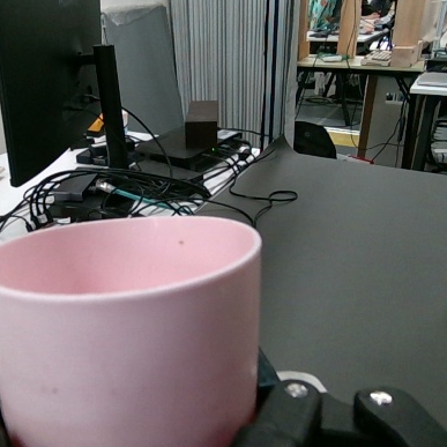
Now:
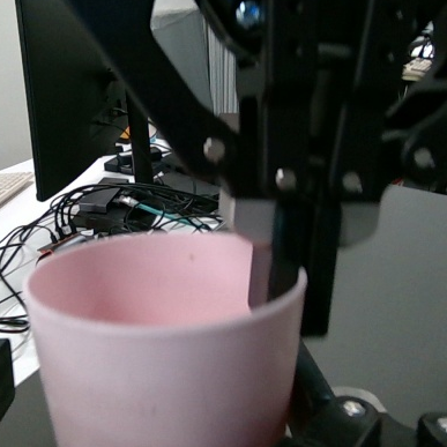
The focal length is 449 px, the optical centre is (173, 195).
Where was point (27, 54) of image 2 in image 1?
out of view
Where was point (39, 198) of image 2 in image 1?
[13, 183]
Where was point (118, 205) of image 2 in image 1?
[94, 192]
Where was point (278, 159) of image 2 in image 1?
moved
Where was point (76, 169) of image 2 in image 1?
[50, 155]
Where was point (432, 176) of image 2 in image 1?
moved
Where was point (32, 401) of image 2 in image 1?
hidden
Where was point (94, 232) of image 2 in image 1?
[71, 220]
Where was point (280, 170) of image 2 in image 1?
moved
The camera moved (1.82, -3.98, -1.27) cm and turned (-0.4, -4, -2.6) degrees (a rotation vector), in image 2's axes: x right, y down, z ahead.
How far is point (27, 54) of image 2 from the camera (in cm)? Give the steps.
Match in image 1: out of view, so can't triangulate
Depth ≈ 63.9 cm
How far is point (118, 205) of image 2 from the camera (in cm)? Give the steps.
Match in image 1: (94, 192)
Lens distortion: small
Without the rotation = (94, 192) rotated by (0.4, 4, 2.6) degrees = (126, 186)
Shift in y = 186 - 205 = -19 px
Pixels from centre = 186 - 195 = -9 px
Depth = (focal length × move down - pixels from centre × move ahead) / shift = (449 × (-3.98) - (-9) × (-1.27)) / (-19) = (-1787.02 - 11.43) / (-19) = -1798.45 / (-19) = 94.7 cm
